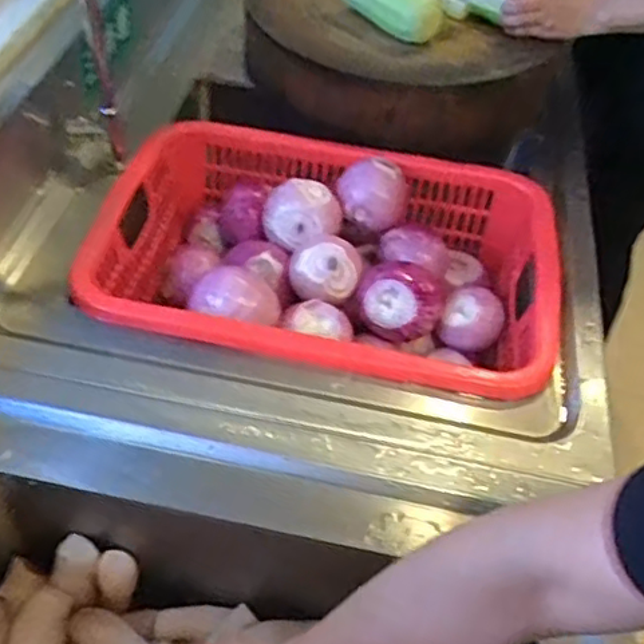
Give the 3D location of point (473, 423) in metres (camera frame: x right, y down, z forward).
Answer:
(0.143, 0.097, 0.713)

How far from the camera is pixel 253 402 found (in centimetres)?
70.6

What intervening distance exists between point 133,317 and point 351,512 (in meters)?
0.302

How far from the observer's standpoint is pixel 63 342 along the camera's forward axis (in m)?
0.736

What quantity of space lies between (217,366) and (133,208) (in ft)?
0.869

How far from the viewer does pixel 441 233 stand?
1.019 meters

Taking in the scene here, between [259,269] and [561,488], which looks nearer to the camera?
[561,488]

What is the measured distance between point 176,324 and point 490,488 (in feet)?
1.128

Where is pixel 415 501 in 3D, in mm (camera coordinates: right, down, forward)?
(81, 156, 648)

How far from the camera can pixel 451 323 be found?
0.864 m

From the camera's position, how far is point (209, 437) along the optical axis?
26.42 inches

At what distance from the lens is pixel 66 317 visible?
75.9 centimetres

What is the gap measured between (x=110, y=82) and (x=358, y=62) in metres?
0.311

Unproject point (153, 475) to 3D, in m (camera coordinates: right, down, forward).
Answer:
(-0.146, 0.134, 0.637)

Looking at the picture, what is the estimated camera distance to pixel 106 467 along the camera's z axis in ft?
2.097

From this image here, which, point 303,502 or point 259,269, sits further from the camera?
point 259,269

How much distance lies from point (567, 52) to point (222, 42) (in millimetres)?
485

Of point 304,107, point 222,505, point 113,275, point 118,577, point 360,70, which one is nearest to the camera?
point 222,505

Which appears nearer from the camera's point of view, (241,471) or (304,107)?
(241,471)

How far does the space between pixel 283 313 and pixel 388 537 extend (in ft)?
0.935

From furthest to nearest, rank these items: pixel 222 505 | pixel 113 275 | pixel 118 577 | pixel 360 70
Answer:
pixel 360 70 → pixel 113 275 → pixel 118 577 → pixel 222 505

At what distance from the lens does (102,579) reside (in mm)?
707

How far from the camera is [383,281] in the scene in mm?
822
